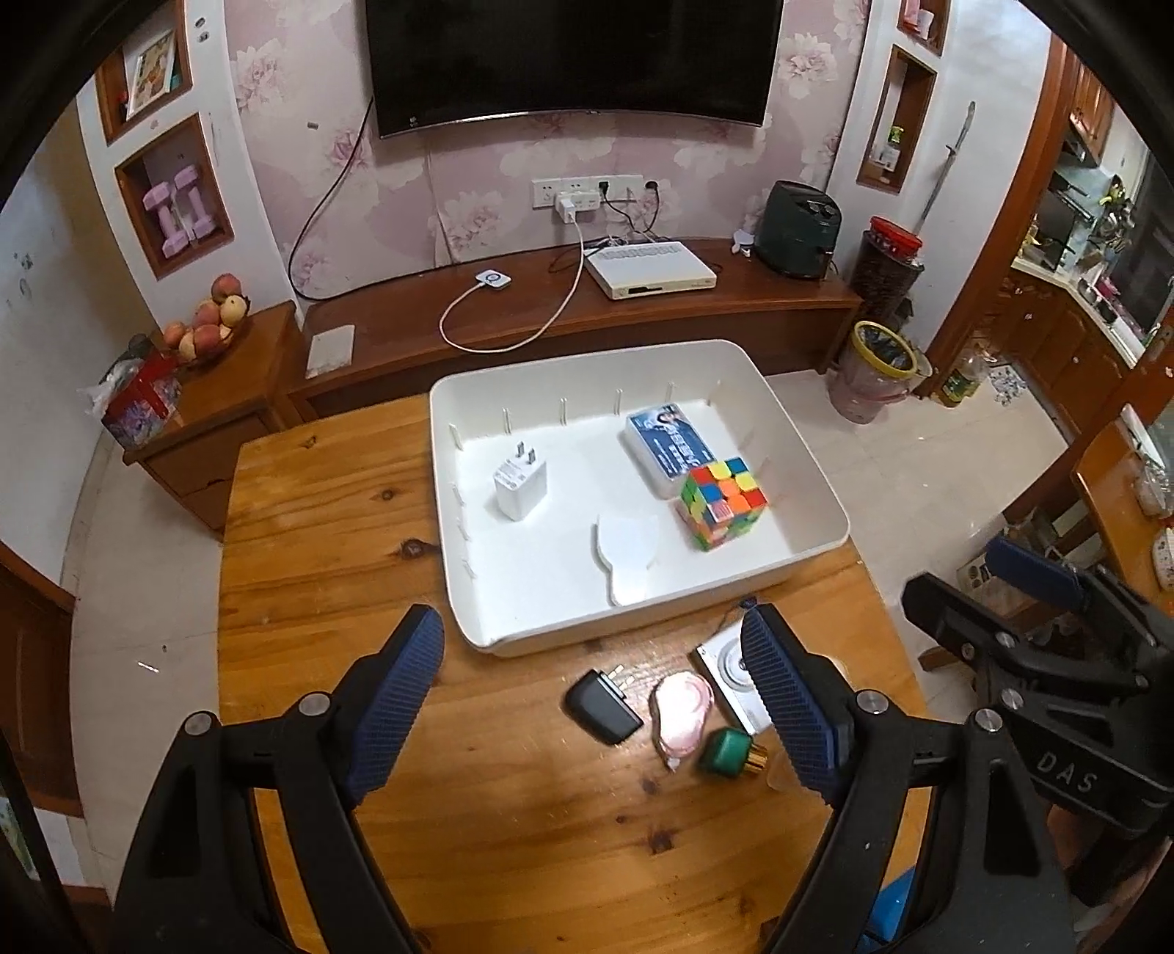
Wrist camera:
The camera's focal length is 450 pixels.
> How wide is the colour cube at pixel (723, 501), so I know how far to open the claw?
Approx. 7.0 cm.
> Depth of the colour cube at pixel (723, 501) from the viewer?
Approx. 35.6 cm.
> Please estimate how far the white tray at pixel (527, 584) lies from the white charger at pixel (519, 481).
Approx. 8.5 cm.
